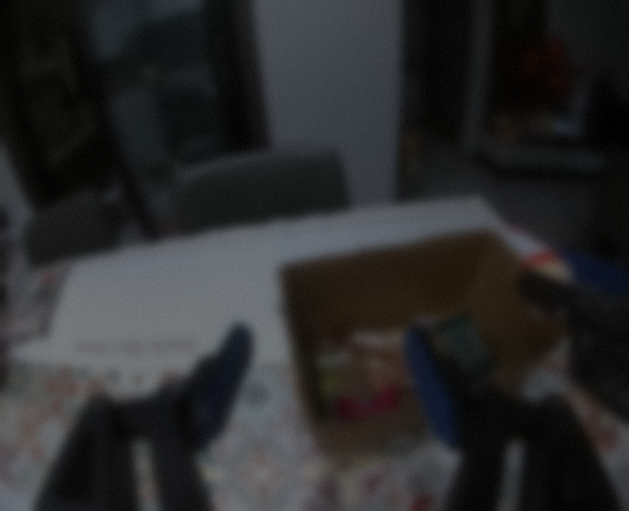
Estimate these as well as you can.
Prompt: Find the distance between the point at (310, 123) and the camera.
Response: Roughly 116.4 centimeters from the viewpoint.

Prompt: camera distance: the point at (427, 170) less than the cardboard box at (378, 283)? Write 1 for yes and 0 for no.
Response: 0

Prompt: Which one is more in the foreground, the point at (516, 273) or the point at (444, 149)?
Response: The point at (516, 273) is nearer.

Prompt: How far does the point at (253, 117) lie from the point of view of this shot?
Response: The point at (253, 117) sits about 110.8 centimeters away.

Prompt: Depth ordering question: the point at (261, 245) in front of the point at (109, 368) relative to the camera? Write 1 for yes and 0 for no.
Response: 0

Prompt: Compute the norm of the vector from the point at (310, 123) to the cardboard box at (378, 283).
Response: About 106.3 centimeters.

